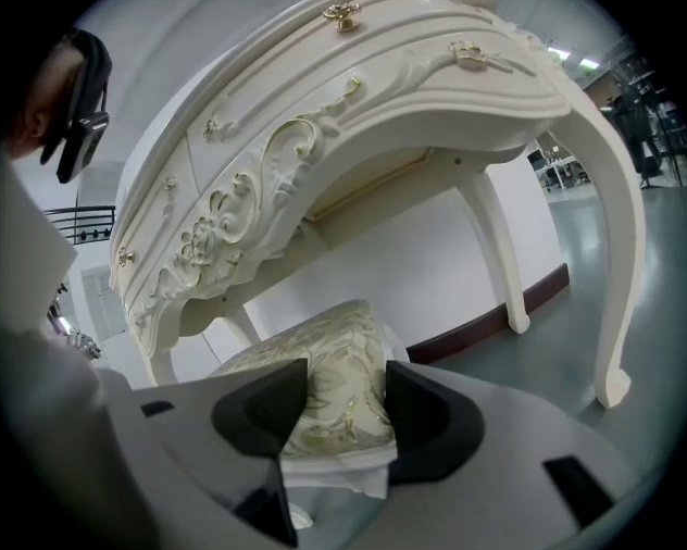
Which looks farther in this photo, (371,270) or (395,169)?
(371,270)

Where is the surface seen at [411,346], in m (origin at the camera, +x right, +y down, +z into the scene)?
(0.208, 0.217, 0.451)

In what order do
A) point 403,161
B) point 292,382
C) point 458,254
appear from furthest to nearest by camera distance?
point 458,254 → point 403,161 → point 292,382

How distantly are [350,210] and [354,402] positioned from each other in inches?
16.08

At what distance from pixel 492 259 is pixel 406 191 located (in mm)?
309

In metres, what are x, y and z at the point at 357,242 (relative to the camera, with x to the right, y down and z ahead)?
(0.038, -0.090, 0.449)

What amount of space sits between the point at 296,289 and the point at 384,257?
11.65 inches

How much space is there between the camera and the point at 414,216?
40.2 cm

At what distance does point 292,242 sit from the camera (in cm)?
45.5

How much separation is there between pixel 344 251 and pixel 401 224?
0.577 ft

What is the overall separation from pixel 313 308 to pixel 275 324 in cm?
18.2

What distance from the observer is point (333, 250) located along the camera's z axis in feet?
1.534

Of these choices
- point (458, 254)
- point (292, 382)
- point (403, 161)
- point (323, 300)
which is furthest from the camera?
point (323, 300)

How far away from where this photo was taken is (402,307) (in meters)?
0.446

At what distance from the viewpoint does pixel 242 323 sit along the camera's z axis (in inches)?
21.48

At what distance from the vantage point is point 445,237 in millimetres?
395

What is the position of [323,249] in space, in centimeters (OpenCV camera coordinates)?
(-5.2, -6.6, 41.7)

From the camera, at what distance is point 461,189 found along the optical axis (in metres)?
0.345

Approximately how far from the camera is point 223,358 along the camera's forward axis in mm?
695

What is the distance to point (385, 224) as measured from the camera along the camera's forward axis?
42.1 centimetres

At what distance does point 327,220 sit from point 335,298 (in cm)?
23.1

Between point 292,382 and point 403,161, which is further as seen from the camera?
point 403,161

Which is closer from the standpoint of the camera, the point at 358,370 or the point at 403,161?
the point at 358,370
